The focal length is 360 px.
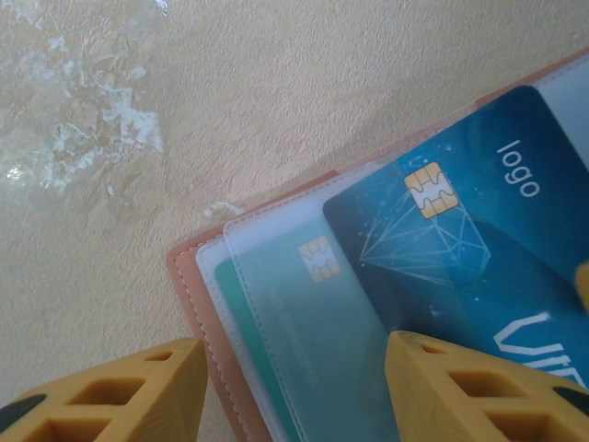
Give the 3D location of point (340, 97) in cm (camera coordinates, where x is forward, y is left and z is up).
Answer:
(11.2, -1.6, 3.8)

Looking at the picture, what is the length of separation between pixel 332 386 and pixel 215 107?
3.50 inches

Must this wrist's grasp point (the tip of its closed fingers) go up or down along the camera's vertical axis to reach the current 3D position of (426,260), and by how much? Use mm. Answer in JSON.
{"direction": "up", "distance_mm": 24}

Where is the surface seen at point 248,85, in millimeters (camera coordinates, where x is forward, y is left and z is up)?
(114, 13, 43)

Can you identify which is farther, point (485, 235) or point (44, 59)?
point (44, 59)

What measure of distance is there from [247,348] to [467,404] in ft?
0.183

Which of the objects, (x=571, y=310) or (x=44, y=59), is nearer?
(x=571, y=310)

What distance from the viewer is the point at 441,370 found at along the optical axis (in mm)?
70

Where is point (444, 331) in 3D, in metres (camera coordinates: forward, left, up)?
(0.087, -0.037, -0.028)

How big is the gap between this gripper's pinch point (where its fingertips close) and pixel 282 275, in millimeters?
19

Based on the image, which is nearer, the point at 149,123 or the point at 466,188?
the point at 466,188

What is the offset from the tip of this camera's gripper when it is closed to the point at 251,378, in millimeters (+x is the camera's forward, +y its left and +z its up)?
(3, 11, -9)

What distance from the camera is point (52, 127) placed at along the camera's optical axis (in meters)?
0.119

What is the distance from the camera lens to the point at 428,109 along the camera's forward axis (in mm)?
109

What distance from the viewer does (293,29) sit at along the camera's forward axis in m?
0.115

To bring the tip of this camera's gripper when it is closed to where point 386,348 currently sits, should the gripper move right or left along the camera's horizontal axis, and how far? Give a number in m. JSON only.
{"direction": "right", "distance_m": 0.023}

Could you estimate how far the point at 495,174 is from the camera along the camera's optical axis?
3.16 inches

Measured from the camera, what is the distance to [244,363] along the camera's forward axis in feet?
0.321

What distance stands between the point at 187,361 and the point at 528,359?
76mm

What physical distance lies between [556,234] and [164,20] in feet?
0.422

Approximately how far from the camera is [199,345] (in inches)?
3.45

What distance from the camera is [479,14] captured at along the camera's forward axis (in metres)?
0.110

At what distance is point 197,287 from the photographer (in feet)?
0.348

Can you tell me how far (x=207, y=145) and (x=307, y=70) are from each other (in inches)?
1.57
